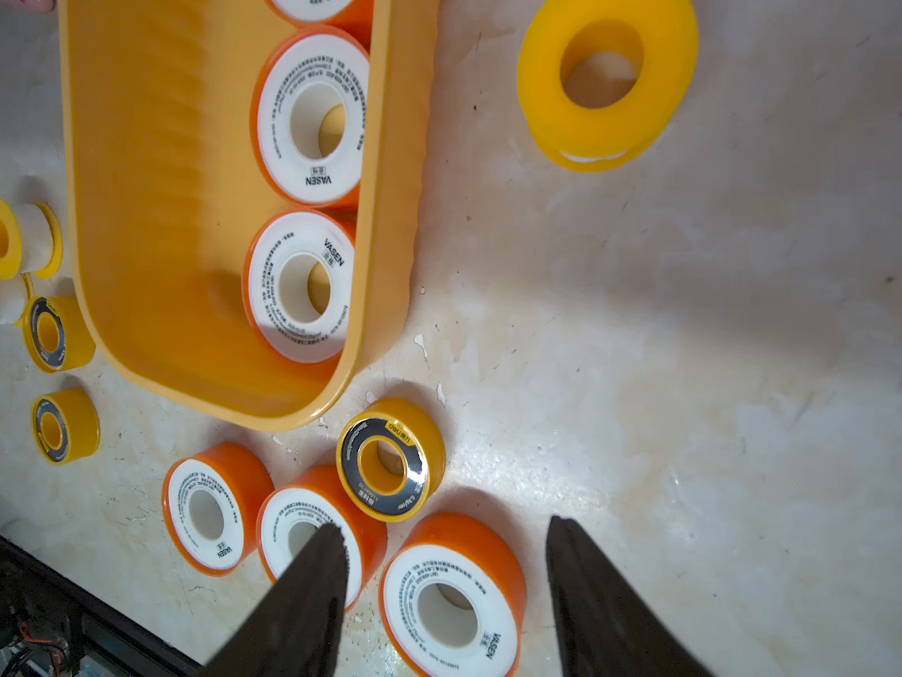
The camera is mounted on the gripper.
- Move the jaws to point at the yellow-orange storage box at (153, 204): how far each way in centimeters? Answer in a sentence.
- I'd say 16.3cm to the left and 5.2cm up.
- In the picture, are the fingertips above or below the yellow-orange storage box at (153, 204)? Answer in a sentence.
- In the picture, the fingertips are below the yellow-orange storage box at (153, 204).
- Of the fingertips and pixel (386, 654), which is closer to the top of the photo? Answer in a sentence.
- The fingertips are nearer the top of the photo than pixel (386, 654).
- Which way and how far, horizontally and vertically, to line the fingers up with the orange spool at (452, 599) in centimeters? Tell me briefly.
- Roughly 0.1cm to the right and 11.2cm down.
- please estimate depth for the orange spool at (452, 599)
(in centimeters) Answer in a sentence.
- It's roughly 19.2cm from the lens.
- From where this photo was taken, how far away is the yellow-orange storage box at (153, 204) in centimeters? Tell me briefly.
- About 20.7cm from the camera.
